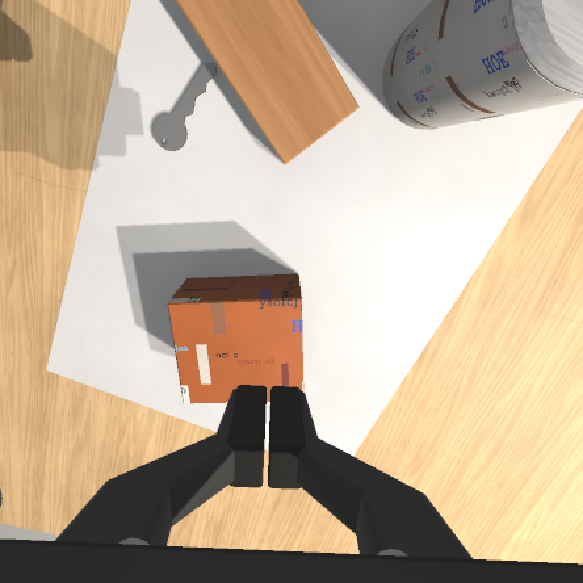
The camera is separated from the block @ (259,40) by 18.7 centimeters.
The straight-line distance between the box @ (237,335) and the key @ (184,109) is 13.0 centimeters.
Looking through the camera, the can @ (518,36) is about 10.0 centimeters away.
